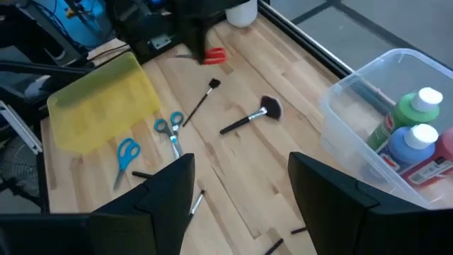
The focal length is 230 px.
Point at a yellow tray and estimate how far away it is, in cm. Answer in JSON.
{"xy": [109, 99], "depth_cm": 64.5}
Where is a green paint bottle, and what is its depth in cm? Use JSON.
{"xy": [415, 110], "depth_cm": 32.4}
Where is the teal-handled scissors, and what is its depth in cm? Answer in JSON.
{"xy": [126, 156], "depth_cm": 54.2}
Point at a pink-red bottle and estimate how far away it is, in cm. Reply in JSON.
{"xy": [434, 168], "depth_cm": 33.4}
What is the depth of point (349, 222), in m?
0.07
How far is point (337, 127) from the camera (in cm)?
33.9
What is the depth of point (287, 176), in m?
0.45
